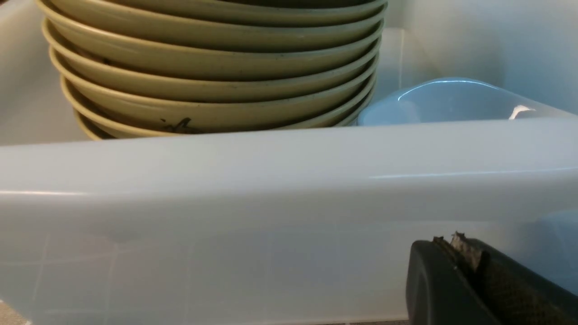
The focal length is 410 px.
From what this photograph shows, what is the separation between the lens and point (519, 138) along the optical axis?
0.135 metres

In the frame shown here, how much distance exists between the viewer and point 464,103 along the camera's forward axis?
0.286 meters

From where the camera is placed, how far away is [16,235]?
137mm

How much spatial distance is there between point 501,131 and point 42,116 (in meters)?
0.281

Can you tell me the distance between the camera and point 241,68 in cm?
20.3

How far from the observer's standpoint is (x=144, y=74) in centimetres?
20.3

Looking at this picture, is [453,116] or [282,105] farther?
[453,116]

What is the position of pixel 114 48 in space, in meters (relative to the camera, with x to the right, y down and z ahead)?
(-0.086, -0.058, 0.199)

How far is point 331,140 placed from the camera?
13.8 cm

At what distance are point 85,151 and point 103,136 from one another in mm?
120

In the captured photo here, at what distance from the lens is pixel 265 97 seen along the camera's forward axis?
0.217 metres

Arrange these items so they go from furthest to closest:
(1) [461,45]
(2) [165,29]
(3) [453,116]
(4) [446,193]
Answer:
(1) [461,45] → (3) [453,116] → (2) [165,29] → (4) [446,193]

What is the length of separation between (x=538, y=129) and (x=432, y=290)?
8.1cm

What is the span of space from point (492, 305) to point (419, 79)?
0.425 meters

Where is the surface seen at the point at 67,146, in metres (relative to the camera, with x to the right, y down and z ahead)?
(-0.076, -0.007, 0.140)

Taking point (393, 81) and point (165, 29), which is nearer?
point (165, 29)

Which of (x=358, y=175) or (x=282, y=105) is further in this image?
(x=282, y=105)

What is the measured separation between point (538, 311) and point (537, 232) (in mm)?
75

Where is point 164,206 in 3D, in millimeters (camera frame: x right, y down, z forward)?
(-39, 12, 127)

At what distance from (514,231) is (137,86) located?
0.181m

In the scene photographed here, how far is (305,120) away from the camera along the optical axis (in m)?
0.238

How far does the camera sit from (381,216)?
134 millimetres

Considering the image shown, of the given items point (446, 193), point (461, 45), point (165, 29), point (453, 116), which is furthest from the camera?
point (461, 45)
